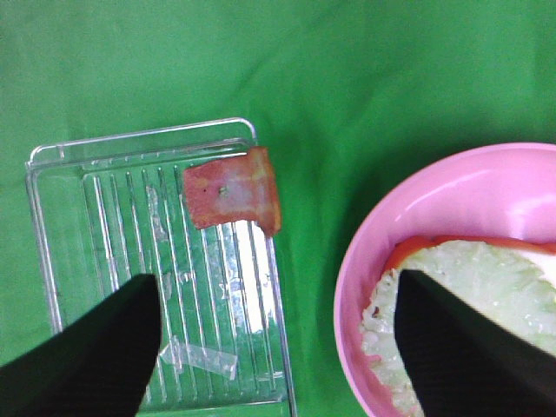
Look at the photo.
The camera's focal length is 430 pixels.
[INFO] approach-axis distance from the jaw tips to the plate located at <452, 195>: 14.4 centimeters
[INFO] approach-axis distance from the jaw tips to the lettuce located at <473, 296>: 11.1 centimeters
